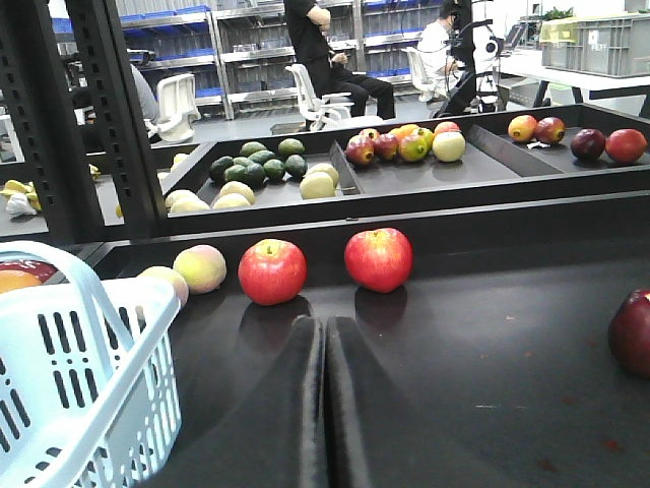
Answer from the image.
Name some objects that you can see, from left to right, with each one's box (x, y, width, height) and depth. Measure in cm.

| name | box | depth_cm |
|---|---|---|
| white plastic basket | [0, 241, 181, 247] | 51.7 |
| black display bin | [88, 191, 562, 297] | 54.3 |
| black display bin | [162, 105, 488, 130] | 122.6 |
| red apple | [238, 239, 69, 66] | 68.3 |
| red apple | [344, 228, 69, 65] | 68.5 |
| red apple | [344, 135, 30, 31] | 134.9 |
| red apple | [373, 133, 26, 28] | 137.5 |
| red apple | [434, 121, 27, 13] | 144.8 |
| red apple | [508, 115, 29, 28] | 139.6 |
| dark red apple | [534, 117, 32, 28] | 133.8 |
| gray plastic crate | [542, 15, 108, 62] | 194.0 |
| dark red apple | [570, 128, 35, 34] | 115.7 |
| red apple | [605, 128, 42, 36] | 110.6 |
| dark red apple | [608, 289, 42, 90] | 48.1 |

